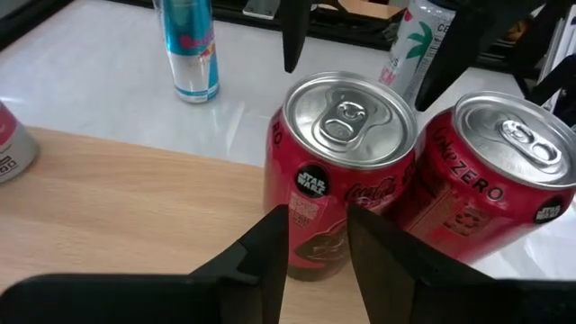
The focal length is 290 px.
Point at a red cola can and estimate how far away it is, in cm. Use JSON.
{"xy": [343, 131], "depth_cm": 11.0}
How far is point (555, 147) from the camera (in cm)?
11.8
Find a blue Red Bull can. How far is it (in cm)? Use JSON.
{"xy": [184, 13], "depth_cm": 26.6}
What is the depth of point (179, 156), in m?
0.24
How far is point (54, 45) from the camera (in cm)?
39.0
